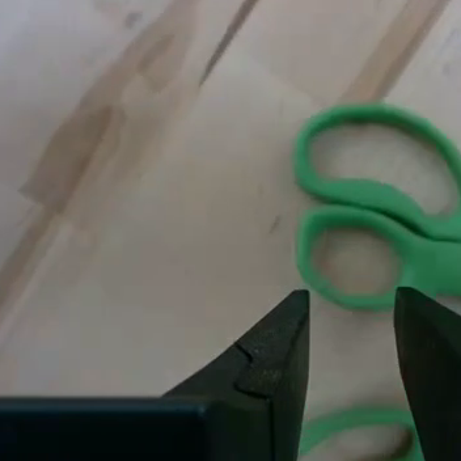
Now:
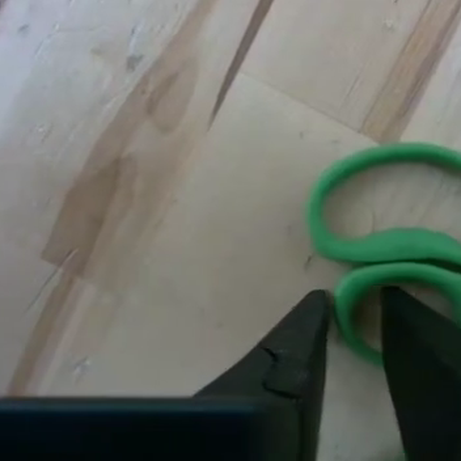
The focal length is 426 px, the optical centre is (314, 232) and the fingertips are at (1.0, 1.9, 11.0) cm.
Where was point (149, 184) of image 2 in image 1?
[135, 135]
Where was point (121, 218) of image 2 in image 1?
[106, 160]
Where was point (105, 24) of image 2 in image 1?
out of view
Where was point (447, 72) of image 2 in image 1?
[416, 69]
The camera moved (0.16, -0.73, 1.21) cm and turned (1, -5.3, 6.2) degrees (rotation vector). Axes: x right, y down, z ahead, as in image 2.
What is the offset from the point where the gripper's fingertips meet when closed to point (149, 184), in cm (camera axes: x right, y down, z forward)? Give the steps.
In image 1: (135, 135)
Lens distortion: small
Without the rotation = (135, 135) rotated by (-1, 5.3, -6.2) degrees = (172, 163)
Parallax in x = 172 - 149 = 23 px
Pixels from centre = 172 - 314 = -142 px
Depth = (focal length * move right - pixels from centre * move ahead) / parallax = (426 * 0.16 - (-142) * 1.21) / 23 = (68.16 - (-171.82)) / 23 = 239.98 / 23 = 10.4 cm
Right of the camera = (x - centre x) * depth / focal length = (149 - 314) * 10.4 / 426 = -4.0 cm
Down from the camera = (y - centre y) * depth / focal length = (184 - 232) * 10.4 / 426 = -1.2 cm
From the fingertips = (right, down, depth) - fingertips = (-4.0, -1.2, 10.4) - (1.0, 1.9, 11.0) = (-5.0, -3.1, -0.6) cm
Is that point where the fingertips would close? no
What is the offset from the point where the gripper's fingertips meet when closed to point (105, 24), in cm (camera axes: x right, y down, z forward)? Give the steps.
In image 1: out of view, so can't triangulate
Depth: about 10.0 cm
Right of the camera = (x - centre x) * depth / focal length = (105 - 314) * 10.0 / 426 = -4.9 cm
Down from the camera = (y - centre y) * depth / focal length = (24 - 232) * 10.0 / 426 = -4.9 cm
From the fingertips = (right, down, depth) - fingertips = (-4.9, -4.9, 10.0) - (1.0, 1.9, 11.0) = (-5.9, -6.8, -1.0) cm
Is that point where the fingertips would close? no
